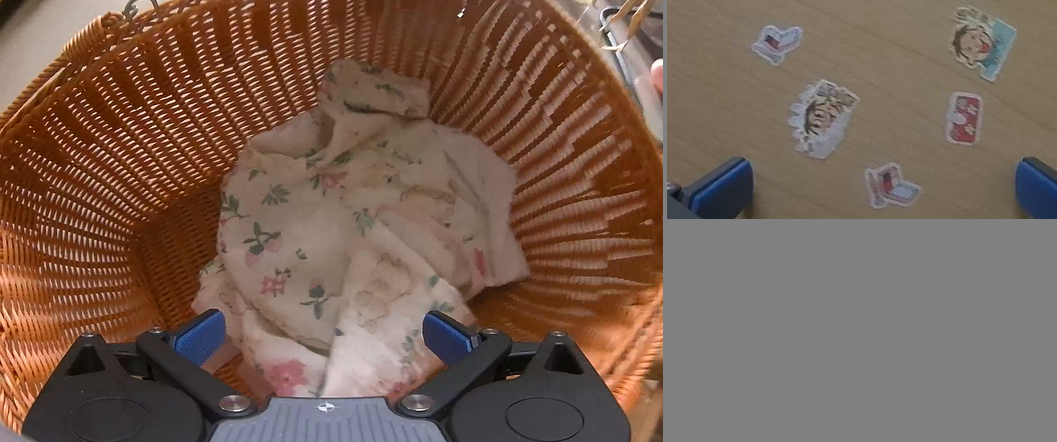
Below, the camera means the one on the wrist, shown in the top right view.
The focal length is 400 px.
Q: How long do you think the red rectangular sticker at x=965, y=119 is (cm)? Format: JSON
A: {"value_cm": 2.1}
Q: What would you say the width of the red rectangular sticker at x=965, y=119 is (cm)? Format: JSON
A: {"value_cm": 1.5}
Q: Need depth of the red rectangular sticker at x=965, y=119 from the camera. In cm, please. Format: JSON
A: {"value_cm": 15.7}
